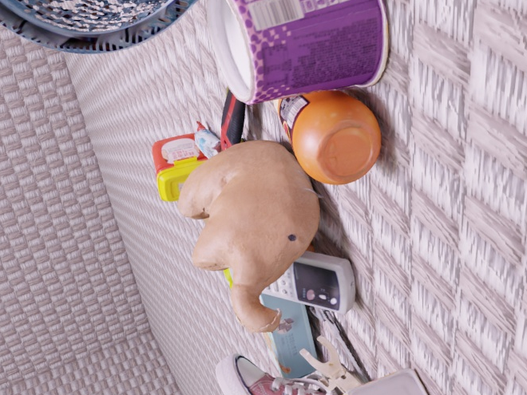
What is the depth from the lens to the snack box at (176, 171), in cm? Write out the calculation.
Edges: (177, 135), (176, 200)
Real size parallel to the image plane: about 9.8 cm
Apparent size = sqrt((177 - 176)^2 + (200 - 135)^2) = 65 px
Focal length: about 730 px
Depth = focal length * real size / apparent size = 730 * 9.8 / 65 = 110.1 cm
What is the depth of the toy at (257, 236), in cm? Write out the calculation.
Edges: (250, 141), (251, 332)
Real size parallel to the image plane: about 18.9 cm
Apparent size = sqrt((251 - 250)^2 + (332 - 141)^2) = 191 px
Depth = focal length * real size / apparent size = 730 * 18.9 / 191 = 72.2 cm
